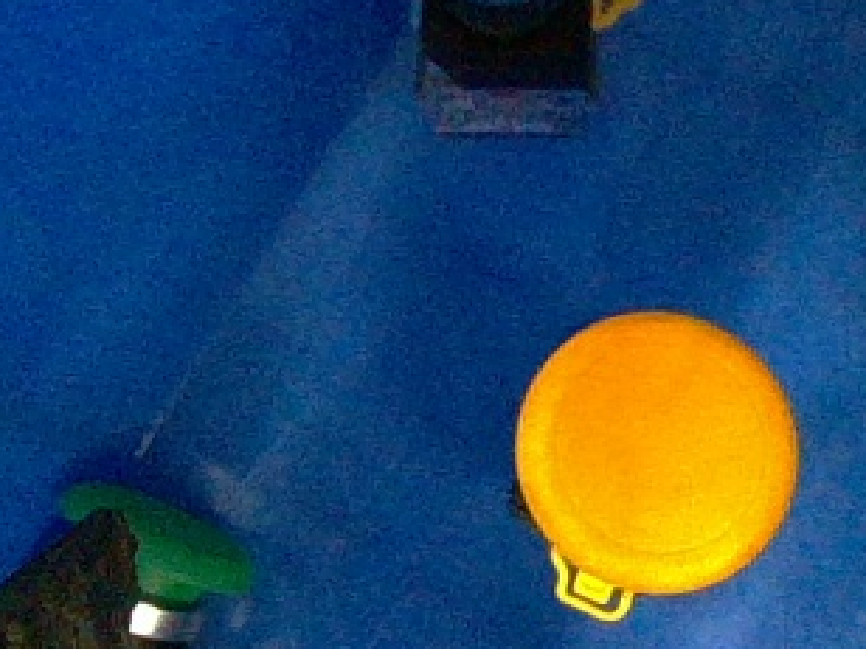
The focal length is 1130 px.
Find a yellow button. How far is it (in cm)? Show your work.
Location: (656, 436)
Opposite edges: (518, 452), (797, 452)
Apparent span = 797 - 518 = 279 px
True span ≈ 3.8 cm
Distance = focal length × true span / apparent span = 1130 × 3.8 / 279 = 15.4 cm
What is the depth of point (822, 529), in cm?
22.0
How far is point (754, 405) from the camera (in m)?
0.154
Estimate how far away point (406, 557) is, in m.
0.218
